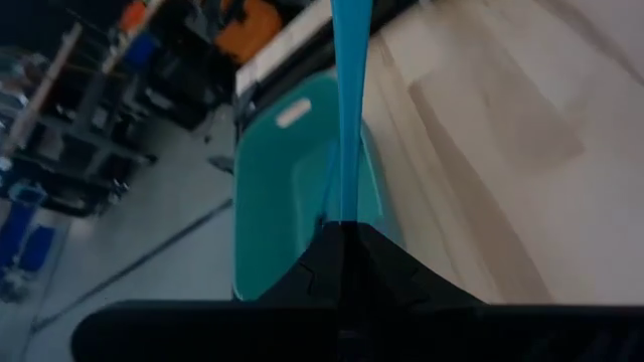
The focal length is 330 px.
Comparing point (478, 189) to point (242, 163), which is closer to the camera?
point (478, 189)

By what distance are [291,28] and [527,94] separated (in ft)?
1.383

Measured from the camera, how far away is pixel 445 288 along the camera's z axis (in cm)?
6.3

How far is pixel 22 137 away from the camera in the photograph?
9.377 feet

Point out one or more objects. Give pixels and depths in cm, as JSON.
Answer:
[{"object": "blue-handled fork", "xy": [349, 101], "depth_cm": 9.5}]

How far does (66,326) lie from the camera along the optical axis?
2839 mm

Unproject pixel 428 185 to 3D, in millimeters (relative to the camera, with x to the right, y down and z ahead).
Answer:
(92, 1, 288)

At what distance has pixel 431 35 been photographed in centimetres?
35.4

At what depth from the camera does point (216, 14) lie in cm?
218.9

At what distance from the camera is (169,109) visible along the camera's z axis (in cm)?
275.6

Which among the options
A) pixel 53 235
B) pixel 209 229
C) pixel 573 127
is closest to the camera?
pixel 573 127

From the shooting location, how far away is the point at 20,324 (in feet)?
11.014

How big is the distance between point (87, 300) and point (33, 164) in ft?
4.591

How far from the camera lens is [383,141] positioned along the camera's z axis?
1.113ft

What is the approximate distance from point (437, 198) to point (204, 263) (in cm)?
197.9

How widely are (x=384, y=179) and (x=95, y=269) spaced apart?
11.942 ft

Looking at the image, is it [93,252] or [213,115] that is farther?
[93,252]

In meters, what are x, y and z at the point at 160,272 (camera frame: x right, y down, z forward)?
(-1.172, 0.628, 2.318)
